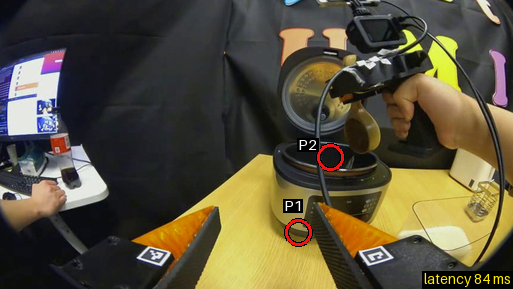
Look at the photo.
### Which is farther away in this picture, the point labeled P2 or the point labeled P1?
The point labeled P2

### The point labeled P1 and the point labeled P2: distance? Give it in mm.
217 millimeters

